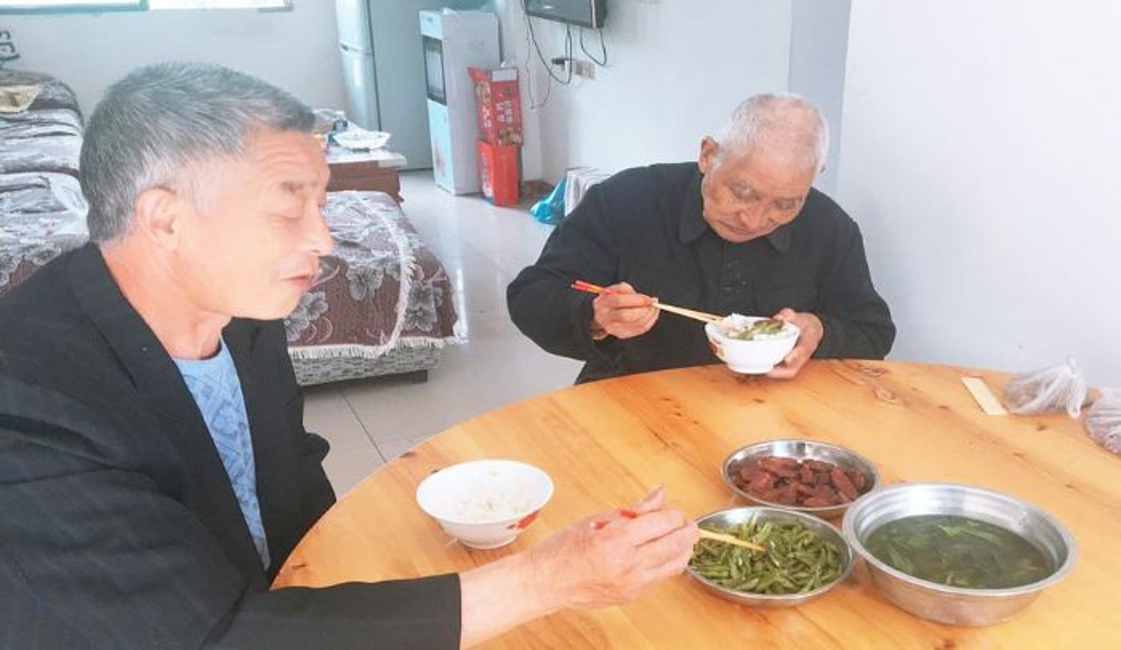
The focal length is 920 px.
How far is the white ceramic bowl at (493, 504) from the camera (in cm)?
126.8
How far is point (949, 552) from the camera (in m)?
1.120
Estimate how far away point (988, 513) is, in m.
1.117
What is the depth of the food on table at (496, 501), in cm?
126.6
